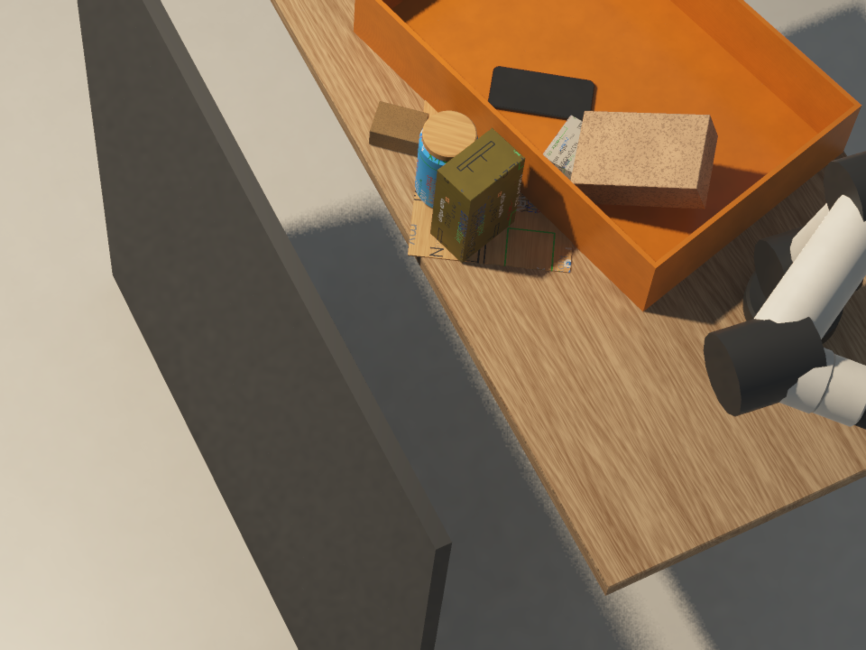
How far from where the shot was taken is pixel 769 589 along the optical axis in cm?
372.0

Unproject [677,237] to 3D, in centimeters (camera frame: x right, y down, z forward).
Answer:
(33.8, -12.0, 321.7)

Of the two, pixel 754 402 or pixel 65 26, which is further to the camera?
pixel 65 26

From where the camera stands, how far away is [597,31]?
337.4 centimetres

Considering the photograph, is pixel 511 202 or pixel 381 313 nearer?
pixel 511 202

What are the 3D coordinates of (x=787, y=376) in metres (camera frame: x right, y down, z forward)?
(0.408, 0.060, 2.670)

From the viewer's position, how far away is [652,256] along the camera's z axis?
3.201 m

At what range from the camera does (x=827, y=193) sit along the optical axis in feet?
9.177

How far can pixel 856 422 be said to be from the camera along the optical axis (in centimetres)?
269.7

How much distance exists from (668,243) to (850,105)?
1.029ft

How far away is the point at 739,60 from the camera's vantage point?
11.019 ft

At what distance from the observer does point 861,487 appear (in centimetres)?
381.5

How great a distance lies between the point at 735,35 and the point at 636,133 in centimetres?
27.6

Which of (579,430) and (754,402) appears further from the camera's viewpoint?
(579,430)

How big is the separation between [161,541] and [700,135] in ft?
3.754

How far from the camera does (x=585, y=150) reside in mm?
3171

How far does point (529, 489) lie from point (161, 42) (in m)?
1.238

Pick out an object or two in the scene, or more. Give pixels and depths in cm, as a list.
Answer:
- box (397, 128): 323.4 cm
